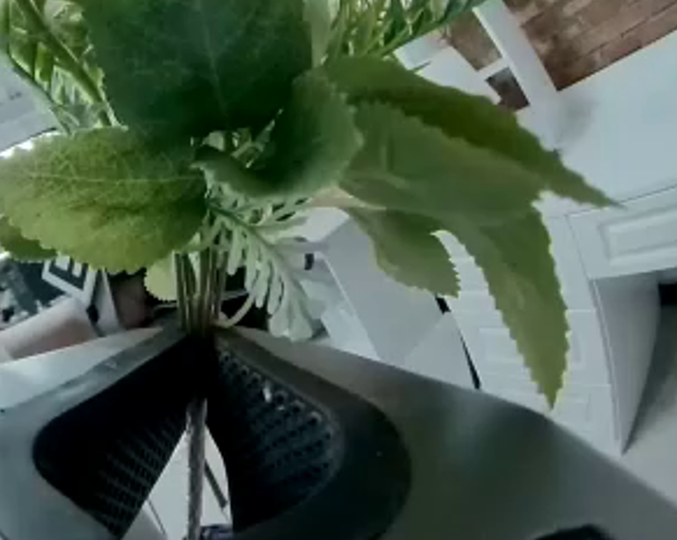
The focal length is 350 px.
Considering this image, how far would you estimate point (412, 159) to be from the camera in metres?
0.097

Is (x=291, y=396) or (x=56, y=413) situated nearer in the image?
(x=56, y=413)

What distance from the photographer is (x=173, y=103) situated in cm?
7.5

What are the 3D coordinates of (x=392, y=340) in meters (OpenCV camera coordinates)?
(0.247, 0.323, 1.748)

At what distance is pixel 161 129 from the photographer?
7.7cm

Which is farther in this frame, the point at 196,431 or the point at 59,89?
the point at 196,431

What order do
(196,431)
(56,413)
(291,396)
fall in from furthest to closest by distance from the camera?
(196,431) → (291,396) → (56,413)

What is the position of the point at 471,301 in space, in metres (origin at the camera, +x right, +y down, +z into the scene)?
(0.336, 0.086, 0.968)

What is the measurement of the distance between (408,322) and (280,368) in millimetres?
1751

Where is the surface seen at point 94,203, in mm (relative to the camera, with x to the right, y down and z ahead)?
(-61, -14, 75)

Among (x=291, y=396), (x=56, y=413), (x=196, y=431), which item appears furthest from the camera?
(x=196, y=431)

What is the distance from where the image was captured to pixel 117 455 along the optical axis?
0.075 meters

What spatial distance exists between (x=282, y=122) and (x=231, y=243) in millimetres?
41

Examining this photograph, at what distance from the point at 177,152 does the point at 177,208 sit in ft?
0.052

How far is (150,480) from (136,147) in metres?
0.096

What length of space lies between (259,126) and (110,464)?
95 mm

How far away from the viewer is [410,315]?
5.890ft

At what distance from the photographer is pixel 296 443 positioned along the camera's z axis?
80 millimetres

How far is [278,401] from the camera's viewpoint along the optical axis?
83 millimetres

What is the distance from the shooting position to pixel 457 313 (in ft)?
3.384

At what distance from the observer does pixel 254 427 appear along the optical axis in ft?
0.303
